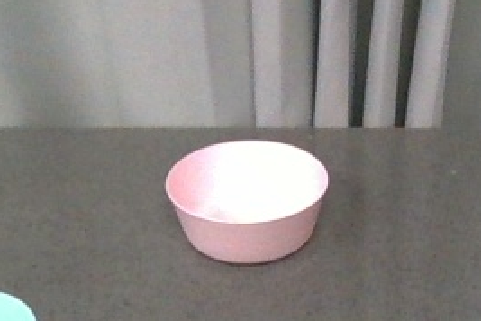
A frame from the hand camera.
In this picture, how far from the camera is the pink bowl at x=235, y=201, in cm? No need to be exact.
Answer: 59
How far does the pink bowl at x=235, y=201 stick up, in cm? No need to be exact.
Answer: 4
